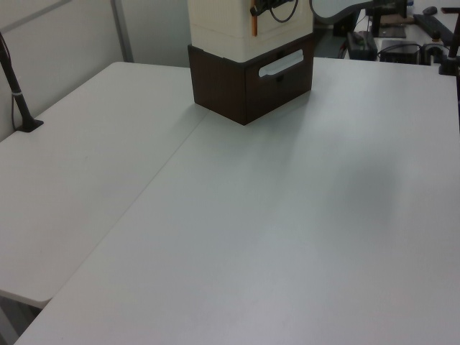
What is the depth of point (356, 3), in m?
0.947
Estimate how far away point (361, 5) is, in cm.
94.5
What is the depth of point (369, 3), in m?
0.937
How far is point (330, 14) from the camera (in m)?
0.981
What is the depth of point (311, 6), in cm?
100.3
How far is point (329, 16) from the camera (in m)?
0.986
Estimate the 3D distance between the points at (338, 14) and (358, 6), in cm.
4.7
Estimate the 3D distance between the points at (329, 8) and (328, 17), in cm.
2.1
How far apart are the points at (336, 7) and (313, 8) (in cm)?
5.6
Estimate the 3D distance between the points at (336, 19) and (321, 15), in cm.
3.3
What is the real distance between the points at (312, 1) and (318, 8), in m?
0.025
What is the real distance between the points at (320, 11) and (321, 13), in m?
0.006
